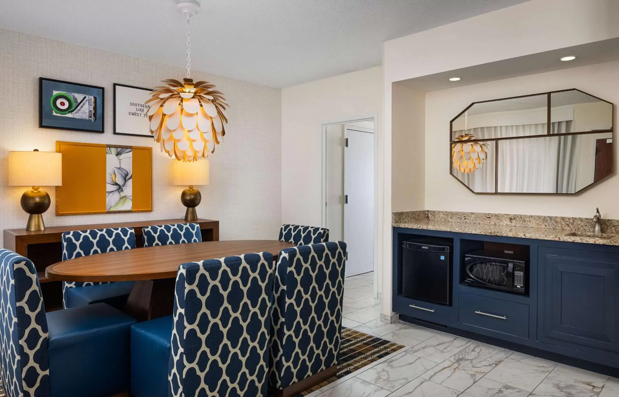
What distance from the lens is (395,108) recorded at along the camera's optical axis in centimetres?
376

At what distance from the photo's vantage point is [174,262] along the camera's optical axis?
249 cm

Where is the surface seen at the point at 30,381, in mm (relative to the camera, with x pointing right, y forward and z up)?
(-1318, 1943, -863)

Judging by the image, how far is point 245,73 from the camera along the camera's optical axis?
190 inches

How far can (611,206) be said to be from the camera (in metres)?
3.11

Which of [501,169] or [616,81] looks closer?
[616,81]

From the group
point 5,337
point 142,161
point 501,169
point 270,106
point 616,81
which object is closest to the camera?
point 5,337

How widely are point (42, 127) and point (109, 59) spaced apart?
93 cm

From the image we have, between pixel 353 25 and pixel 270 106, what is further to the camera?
pixel 270 106

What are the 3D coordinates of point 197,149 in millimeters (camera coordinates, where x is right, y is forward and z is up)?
(-773, 2840, 338)

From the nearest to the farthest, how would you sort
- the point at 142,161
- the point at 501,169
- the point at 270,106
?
the point at 501,169 < the point at 142,161 < the point at 270,106

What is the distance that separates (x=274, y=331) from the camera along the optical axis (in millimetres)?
2305

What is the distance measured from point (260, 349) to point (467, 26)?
2.84 m

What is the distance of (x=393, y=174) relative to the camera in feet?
12.4

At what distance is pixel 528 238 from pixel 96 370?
9.62 feet

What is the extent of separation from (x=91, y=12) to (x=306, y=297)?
2.66 meters

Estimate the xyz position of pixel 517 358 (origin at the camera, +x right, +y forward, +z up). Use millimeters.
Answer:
(1519, 3010, -1170)

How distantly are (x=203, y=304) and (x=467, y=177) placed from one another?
2889 millimetres

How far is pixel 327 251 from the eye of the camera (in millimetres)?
2430

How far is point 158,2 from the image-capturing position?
116 inches

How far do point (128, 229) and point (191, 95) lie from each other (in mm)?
1414

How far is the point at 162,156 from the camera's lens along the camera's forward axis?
4.46 metres

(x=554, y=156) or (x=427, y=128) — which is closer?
(x=554, y=156)
